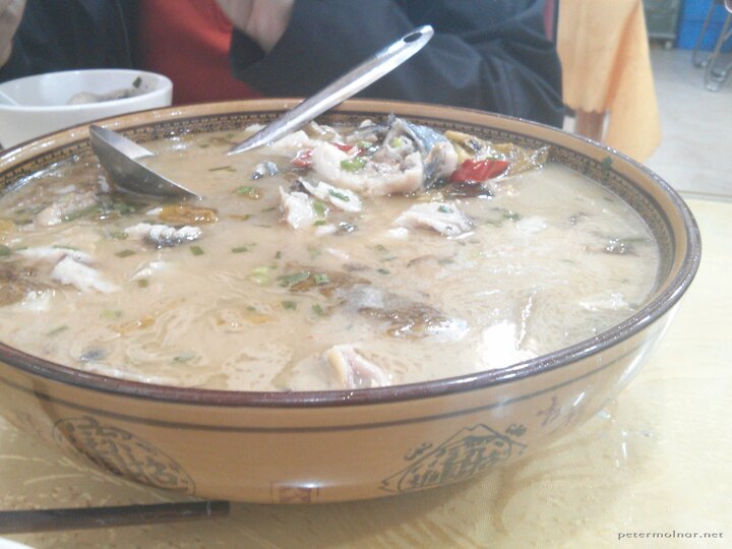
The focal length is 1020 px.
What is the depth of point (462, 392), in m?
0.32
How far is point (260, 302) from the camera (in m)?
0.41
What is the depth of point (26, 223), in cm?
47.0
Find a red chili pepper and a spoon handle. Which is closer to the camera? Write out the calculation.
Red chili pepper: pixel (479, 170), depth ≈ 50.8 cm
Spoon handle: pixel (341, 87), depth ≈ 55.9 cm
Comparison: 50.8 < 55.9
Closer: red chili pepper
